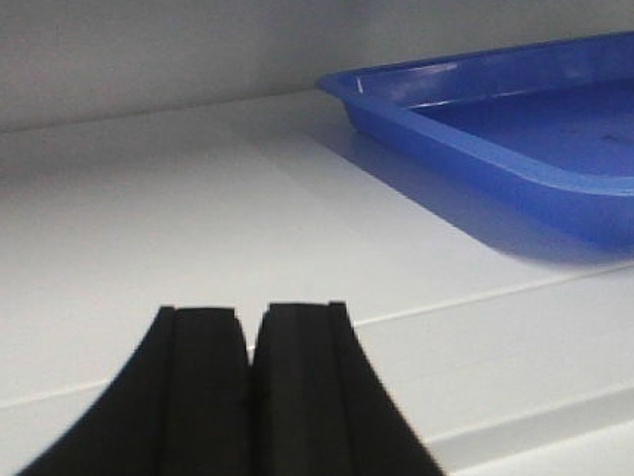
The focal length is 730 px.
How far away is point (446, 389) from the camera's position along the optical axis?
0.203m

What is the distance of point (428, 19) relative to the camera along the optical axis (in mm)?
603

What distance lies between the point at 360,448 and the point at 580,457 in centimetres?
12.0

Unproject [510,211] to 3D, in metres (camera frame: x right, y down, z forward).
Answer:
(0.079, -0.011, 0.309)

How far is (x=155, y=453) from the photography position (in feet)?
0.261

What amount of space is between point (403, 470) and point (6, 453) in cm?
14.0

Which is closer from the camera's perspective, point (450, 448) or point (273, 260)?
point (450, 448)

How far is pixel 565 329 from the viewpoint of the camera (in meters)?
0.228

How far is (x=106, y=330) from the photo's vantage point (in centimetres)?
23.8

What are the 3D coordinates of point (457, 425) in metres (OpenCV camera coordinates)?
(0.034, 0.046, 0.191)

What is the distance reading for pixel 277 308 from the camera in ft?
0.371

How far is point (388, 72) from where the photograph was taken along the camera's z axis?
18.55 inches

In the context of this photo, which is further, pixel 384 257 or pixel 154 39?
pixel 154 39

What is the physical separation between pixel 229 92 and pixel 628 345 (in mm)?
403

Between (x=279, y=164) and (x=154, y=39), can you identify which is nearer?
(x=279, y=164)

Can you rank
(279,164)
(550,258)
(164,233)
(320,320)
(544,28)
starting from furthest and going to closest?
1. (544,28)
2. (279,164)
3. (164,233)
4. (550,258)
5. (320,320)

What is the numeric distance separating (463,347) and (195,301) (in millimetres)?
93

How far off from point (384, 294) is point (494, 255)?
49mm

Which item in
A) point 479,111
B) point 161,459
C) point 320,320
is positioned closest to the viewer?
point 161,459

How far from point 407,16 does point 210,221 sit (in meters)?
0.346

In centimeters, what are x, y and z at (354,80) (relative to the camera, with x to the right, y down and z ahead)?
(2.4, -10.0, 46.1)

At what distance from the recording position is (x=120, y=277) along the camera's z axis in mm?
273

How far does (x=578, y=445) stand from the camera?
7.38 inches
